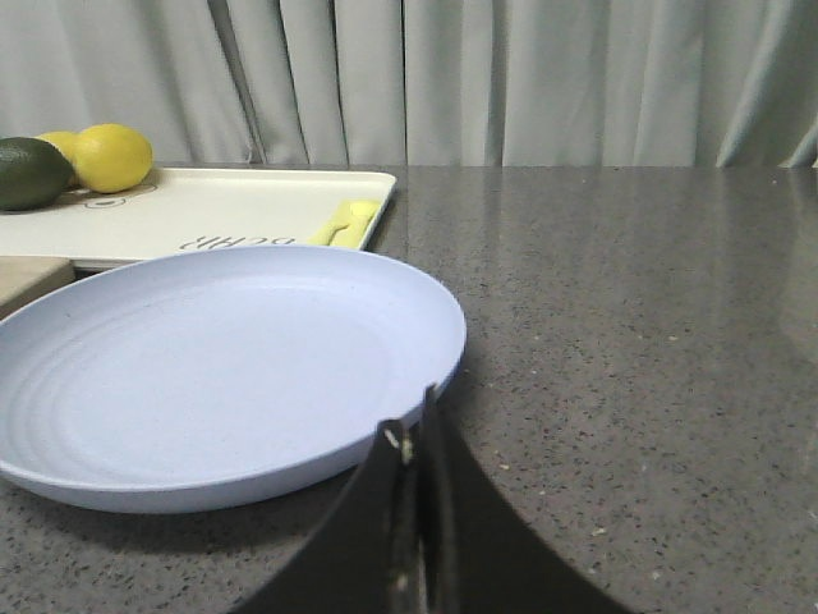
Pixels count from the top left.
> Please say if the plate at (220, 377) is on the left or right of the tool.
left
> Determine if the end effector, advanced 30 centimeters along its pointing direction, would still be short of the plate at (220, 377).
no
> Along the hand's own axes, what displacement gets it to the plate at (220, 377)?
9.7 centimeters to the left, 8.1 centimeters down, 18.3 centimeters forward
